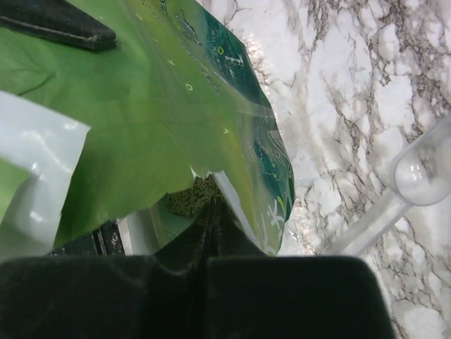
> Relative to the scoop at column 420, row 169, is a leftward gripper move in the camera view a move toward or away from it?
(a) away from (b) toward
a
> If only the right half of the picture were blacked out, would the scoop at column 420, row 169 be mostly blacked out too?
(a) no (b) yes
b
